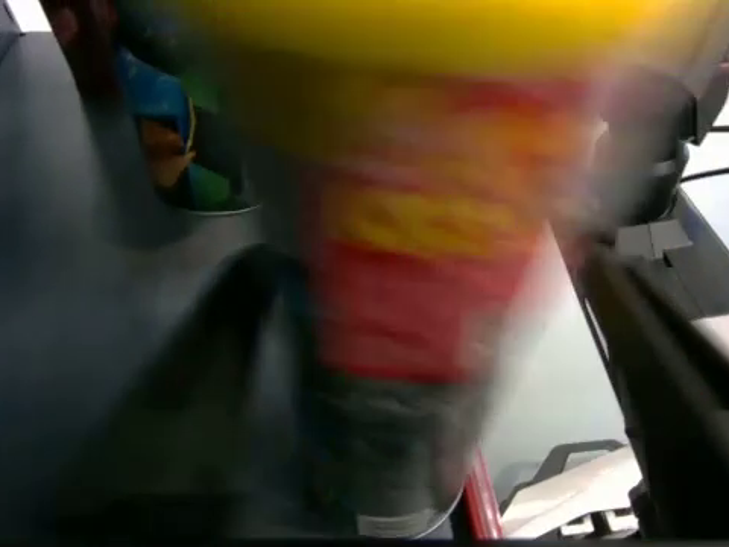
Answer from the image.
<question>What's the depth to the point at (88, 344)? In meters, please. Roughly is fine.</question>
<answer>Roughly 0.24 m</answer>
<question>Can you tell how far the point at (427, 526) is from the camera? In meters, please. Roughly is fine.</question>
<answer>Roughly 0.17 m</answer>
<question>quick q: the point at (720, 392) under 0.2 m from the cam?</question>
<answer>Yes</answer>
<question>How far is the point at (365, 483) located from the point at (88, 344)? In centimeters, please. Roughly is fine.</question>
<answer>Roughly 17 cm</answer>
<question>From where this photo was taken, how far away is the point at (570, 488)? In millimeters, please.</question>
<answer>Roughly 894 mm</answer>
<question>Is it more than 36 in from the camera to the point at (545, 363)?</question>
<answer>Yes</answer>
